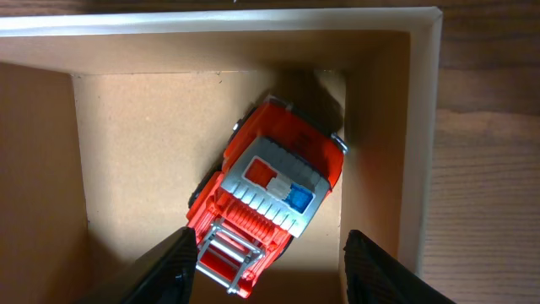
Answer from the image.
Q1. With a tolerance of 20 millimetres, is the gripper pointed at the red toy truck? (Y/N)
A1. Y

Q2. How far is the red toy truck in front of your fingers, counting only the gripper's forward direction in mm? A rough figure will do. Number only.
A2. 21

